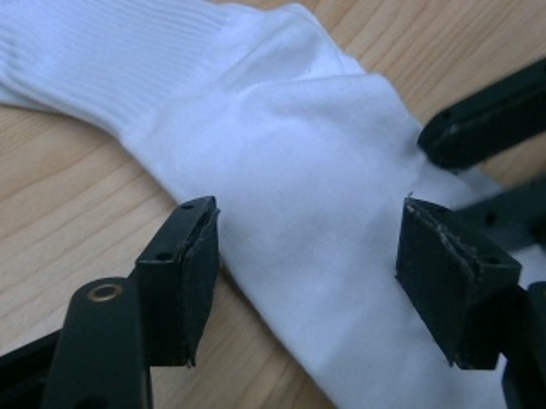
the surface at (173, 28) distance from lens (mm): 143
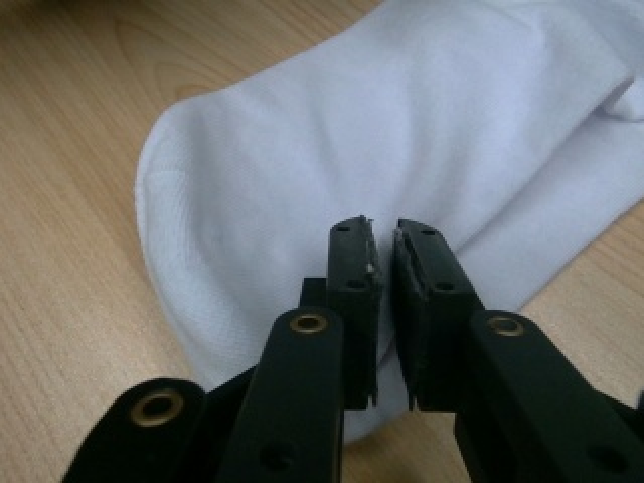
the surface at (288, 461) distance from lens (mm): 49
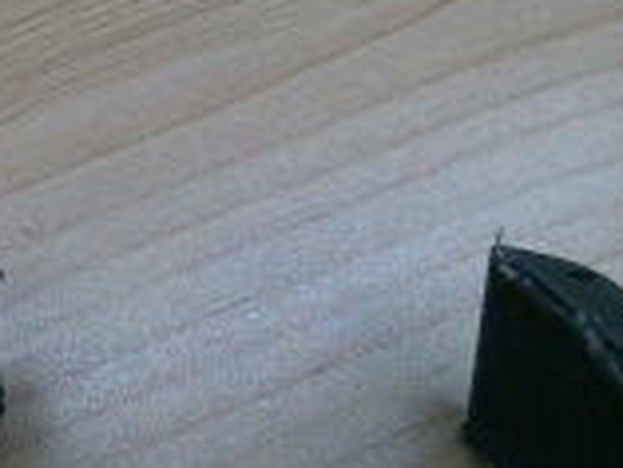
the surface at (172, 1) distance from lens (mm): 142
